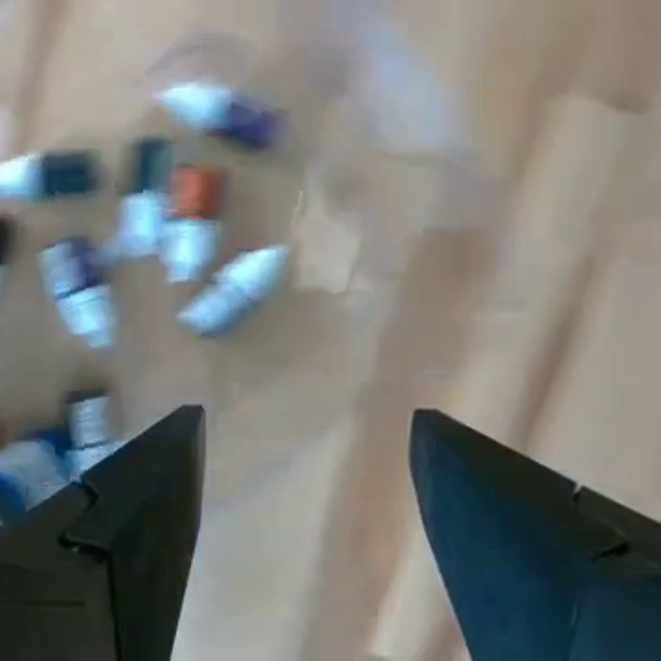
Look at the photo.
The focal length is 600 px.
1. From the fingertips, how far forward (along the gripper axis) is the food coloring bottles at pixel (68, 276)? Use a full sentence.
Ignoring sideways offset, the food coloring bottles at pixel (68, 276) is ahead of the fingertips along the gripper's axis by 15.4 centimeters.
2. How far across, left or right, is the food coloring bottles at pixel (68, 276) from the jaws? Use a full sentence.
The lateral offset of the food coloring bottles at pixel (68, 276) from the gripper fingertips is 9.6 centimeters to the left.
